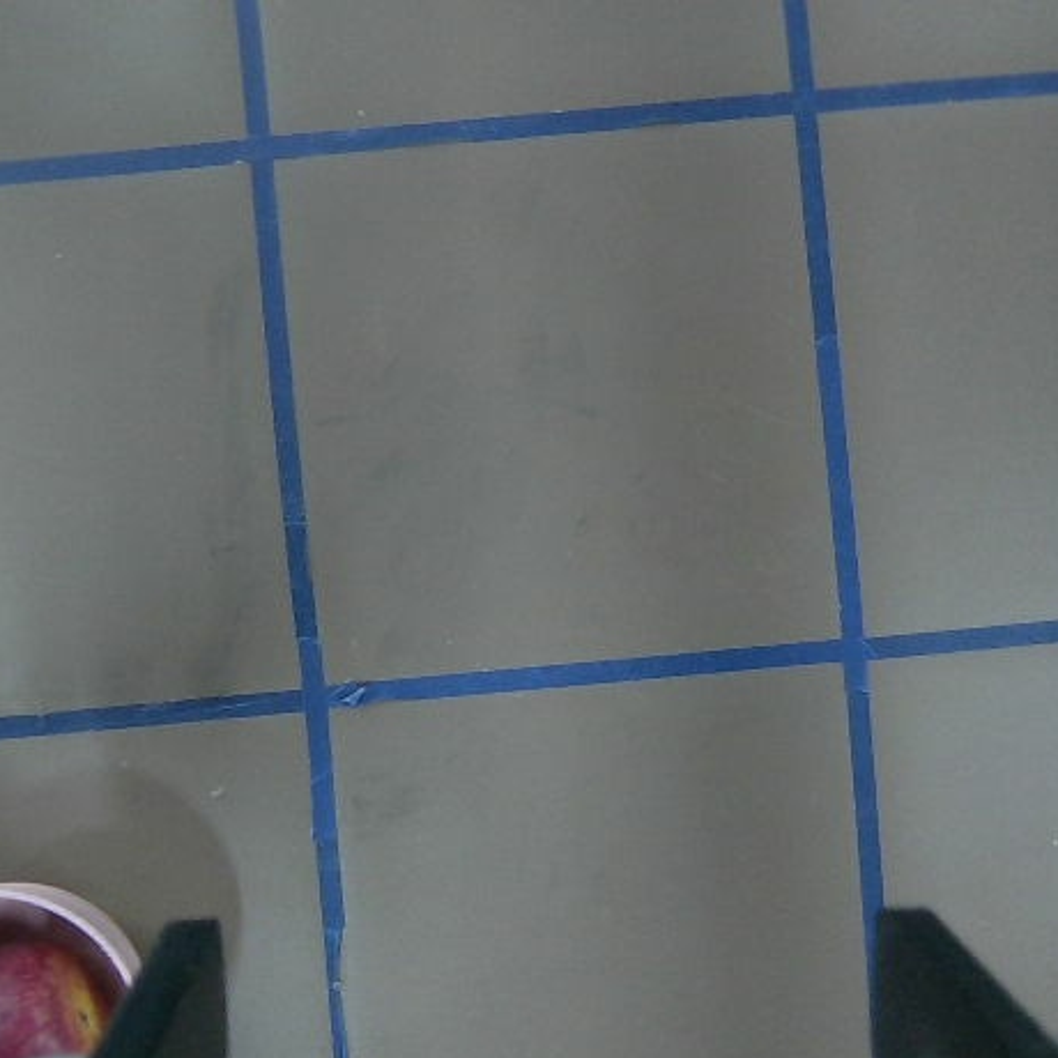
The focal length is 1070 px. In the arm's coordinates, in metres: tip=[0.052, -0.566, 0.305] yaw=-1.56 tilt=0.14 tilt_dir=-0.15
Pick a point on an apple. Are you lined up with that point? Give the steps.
Apple: pixel (5, 1006)
Where the gripper would land: (482, 714)
Gap right in the picture ≈ -0.184 m
Gap up in the picture ≈ -0.101 m
Picture right, in the arm's axes = (cos(yaw), sin(yaw)) = (cos(-1.56), sin(-1.56)) = (0.011, -1.000)
Picture up, in the arm's axes = (-sin(yaw), cos(yaw)) = (1.000, 0.011)
Move = gap right × picture right + gap up × picture up = -0.184 × (0.011, -1.000) + (-0.101) × (1.000, 0.011) = (-0.103, 0.183) m
Target = tip + move = (0.052, -0.566) + (-0.103, 0.183) = (-0.051, -0.383) m
Length of the move = √((-0.103)² + 0.183²) = 0.210 m
Lined up (within 0.02 m)? 0.210 ≥ 0.02, so no
